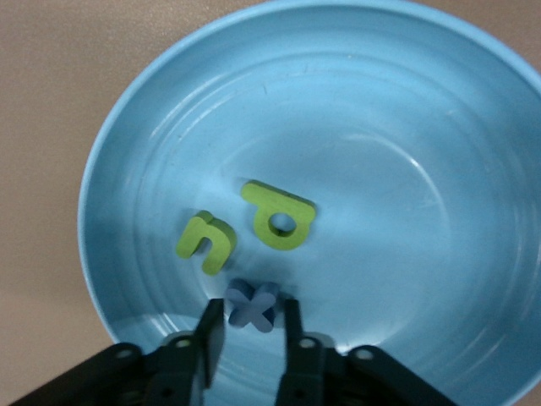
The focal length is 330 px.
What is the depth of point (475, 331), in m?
0.147
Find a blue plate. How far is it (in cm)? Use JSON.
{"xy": [384, 112], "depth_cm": 12.7}
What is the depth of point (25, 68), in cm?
14.3
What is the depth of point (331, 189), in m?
0.140
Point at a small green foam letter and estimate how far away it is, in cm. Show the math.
Position in the image: (204, 226)
Endpoints: (185, 228), (229, 256)
Size in the image = sqrt((229 - 185)^2 + (256 - 228)^2) = 52 px
True size ≈ 2.3 cm
Distance = focal length * true size / size in the image = 330 * 2.3 / 52 = 14.6 cm
